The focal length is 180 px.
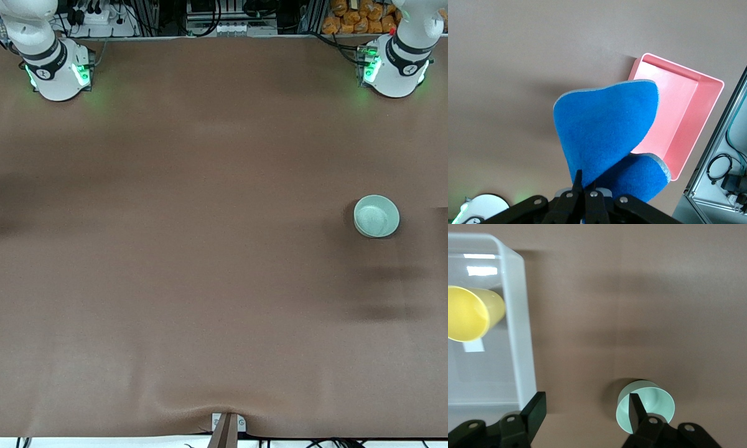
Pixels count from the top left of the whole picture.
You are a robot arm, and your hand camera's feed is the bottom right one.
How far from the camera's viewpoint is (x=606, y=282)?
32.2 centimetres

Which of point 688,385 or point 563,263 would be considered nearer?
point 563,263

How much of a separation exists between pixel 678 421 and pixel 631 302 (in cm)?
31.2

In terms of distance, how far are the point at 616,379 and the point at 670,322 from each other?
161 millimetres

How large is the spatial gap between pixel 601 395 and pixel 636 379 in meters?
0.085

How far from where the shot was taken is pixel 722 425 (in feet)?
1.460

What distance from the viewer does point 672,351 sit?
0.373 meters

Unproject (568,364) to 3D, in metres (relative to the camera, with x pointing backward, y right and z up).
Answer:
(-0.368, -0.062, -0.054)

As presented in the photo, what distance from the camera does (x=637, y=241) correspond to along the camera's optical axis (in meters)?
0.304

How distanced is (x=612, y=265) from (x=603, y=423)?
34.3 cm

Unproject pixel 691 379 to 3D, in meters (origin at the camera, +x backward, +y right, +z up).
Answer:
(-0.397, 0.206, -0.092)

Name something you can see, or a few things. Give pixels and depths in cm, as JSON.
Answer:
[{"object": "yellow cup", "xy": [469, 313], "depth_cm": 30.0}]

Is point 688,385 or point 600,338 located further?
point 688,385

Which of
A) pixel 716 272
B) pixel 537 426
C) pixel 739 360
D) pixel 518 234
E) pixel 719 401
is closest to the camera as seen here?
pixel 537 426

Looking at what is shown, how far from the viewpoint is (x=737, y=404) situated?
1.398 feet

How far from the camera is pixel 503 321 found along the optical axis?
1.096 feet

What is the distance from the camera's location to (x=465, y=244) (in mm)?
233

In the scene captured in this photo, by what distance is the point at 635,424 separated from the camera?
0.129 m
